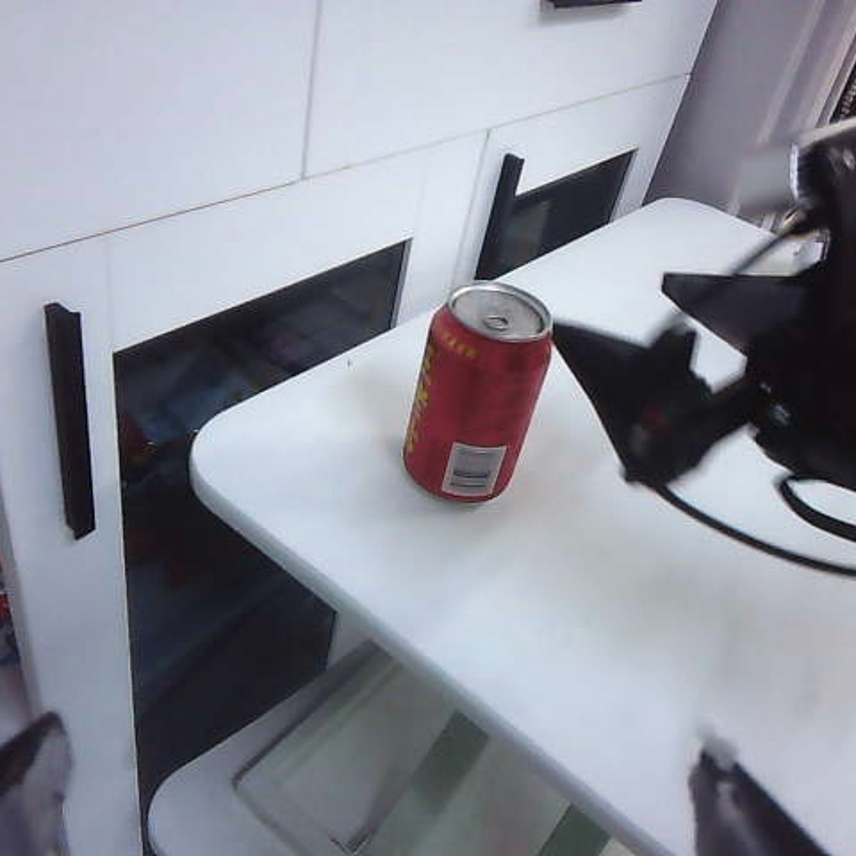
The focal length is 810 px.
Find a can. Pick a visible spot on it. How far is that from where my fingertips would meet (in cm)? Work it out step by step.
Where the fingertips would meet: at (378, 754), depth: about 9.5 cm
Can: at (477, 393), depth: about 40.1 cm
Forward = object depth - fingertip depth = 40.1 - 9.5 = 30.6 cm
Right of the fingertips: about 1.9 cm
Down from the fingertips: about -5.6 cm
Total distance = sqrt(forward^2 + right^2 + down^2) = sqrt(30.6^2 + 1.9^2 + (-5.6)^2) = 31.2 cm
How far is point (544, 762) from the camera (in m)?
0.350
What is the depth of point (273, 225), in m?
0.476
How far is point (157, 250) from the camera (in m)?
0.416
